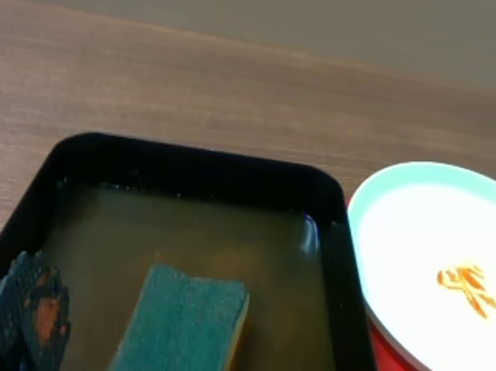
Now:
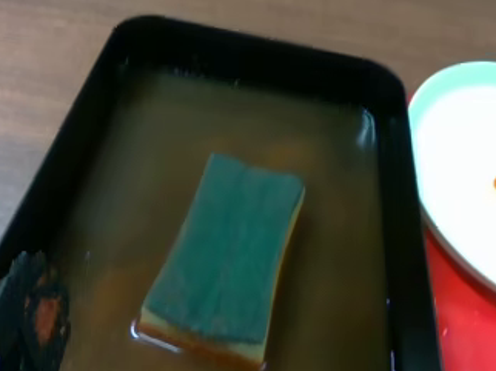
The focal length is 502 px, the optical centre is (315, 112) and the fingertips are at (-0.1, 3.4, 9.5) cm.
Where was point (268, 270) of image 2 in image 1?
out of view
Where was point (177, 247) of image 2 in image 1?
[114, 367]
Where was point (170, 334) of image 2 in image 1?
out of view
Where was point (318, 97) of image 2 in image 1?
[259, 205]
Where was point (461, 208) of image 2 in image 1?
[407, 306]
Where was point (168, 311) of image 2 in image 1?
out of view
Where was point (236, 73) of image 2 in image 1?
[178, 186]
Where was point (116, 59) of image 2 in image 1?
[54, 177]
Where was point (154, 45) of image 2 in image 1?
[94, 162]
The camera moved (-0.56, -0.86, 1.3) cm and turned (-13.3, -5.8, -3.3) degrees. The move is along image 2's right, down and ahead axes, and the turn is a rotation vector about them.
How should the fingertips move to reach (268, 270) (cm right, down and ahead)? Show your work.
In image 1: out of view, so can't triangulate
Depth by eye ≈ 22.4 cm
Right of the camera = (x − centre x) × depth / focal length = (268 − 315) × 22.4 / 502 = -2.1 cm
Down from the camera = (y − centre y) × depth / focal length = (270 − 112) × 22.4 / 502 = 7.1 cm
From the fingertips = (right, down, depth) − fingertips = (-2.1, 7.1, 22.4) − (-0.1, 3.4, 9.5) = (-2.0, 3.7, 12.9) cm
Between the fingers? no
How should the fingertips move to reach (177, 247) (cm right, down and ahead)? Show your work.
In image 1: (114, 367)
Lens distortion: small, but there's too little parallax to triangulate reliably
Depth by eye ≈ 22.5 cm
Right of the camera = (x − centre x) × depth / focal length = (177 − 315) × 22.5 / 502 = -6.2 cm
Down from the camera = (y − centre y) × depth / focal length = (247 − 112) × 22.5 / 502 = 6.1 cm
From the fingertips = (right, down, depth) − fingertips = (-6.2, 6.1, 22.5) − (-0.1, 3.4, 9.5) = (-6.1, 2.7, 13.0) cm
Between the fingers? no
